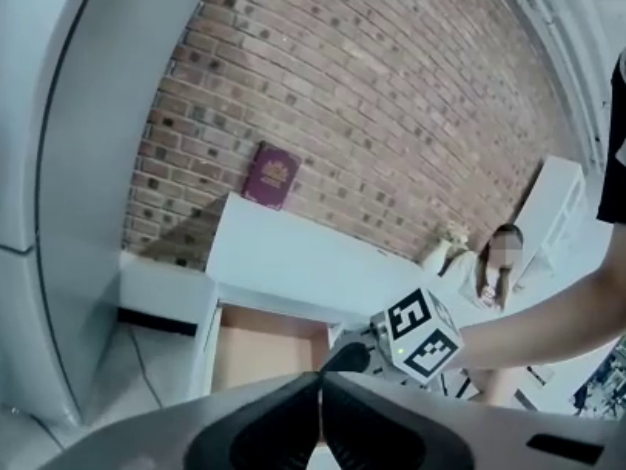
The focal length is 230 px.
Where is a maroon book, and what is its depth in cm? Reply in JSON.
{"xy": [273, 174], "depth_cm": 76.7}
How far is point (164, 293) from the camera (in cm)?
85.9
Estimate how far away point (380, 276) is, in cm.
72.6
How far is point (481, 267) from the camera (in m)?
1.142
